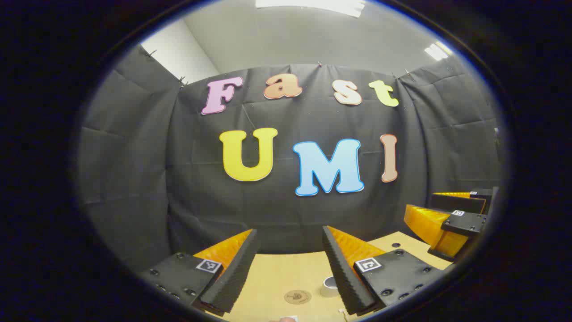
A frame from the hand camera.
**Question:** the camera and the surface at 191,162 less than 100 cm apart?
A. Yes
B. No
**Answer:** A

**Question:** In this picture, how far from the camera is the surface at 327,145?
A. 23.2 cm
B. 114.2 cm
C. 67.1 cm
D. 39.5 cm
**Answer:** C

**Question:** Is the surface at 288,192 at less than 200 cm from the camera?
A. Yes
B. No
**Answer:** A

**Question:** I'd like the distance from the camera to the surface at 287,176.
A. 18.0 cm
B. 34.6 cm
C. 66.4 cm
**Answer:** C

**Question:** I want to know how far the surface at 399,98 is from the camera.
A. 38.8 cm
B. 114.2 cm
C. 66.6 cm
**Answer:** C

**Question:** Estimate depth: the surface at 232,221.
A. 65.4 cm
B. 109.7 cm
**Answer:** A

